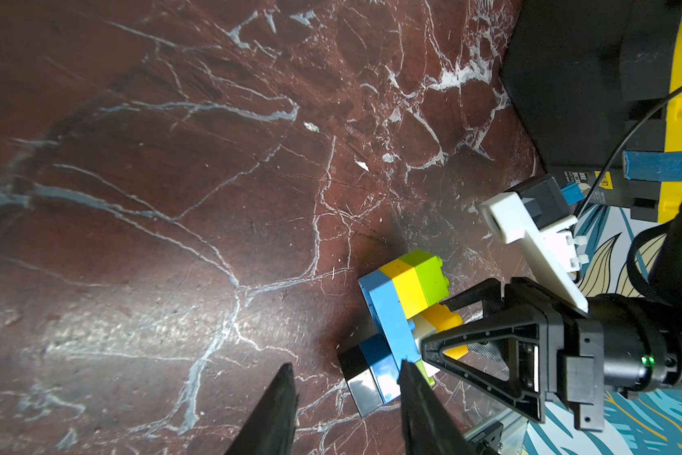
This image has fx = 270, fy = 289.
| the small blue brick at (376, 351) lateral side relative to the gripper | right |
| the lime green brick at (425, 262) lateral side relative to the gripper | right |
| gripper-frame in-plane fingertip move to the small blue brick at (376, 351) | 2 centimeters to the right, then 9 centimeters down |
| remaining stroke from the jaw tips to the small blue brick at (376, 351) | 8 centimeters |
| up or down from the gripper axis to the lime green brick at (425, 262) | down |
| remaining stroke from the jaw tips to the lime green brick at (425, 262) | 10 centimeters |
